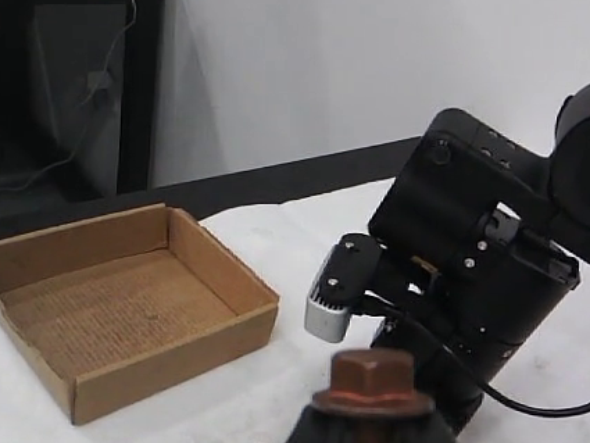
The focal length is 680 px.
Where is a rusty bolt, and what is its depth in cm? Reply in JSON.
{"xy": [371, 379], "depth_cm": 10.7}
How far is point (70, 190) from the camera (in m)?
1.905
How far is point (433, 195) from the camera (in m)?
0.345
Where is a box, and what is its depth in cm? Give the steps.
Location: (121, 306)
Edge pixels: (14, 342), (229, 250)
Size in pixels = √((229 - 14)² + (342 - 250)²) = 234 px
Physical size ≈ 16.7 cm
Distance = focal length · physical size / size in pixels = 680 · 16.7 / 234 = 48.5 cm
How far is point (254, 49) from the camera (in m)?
1.230
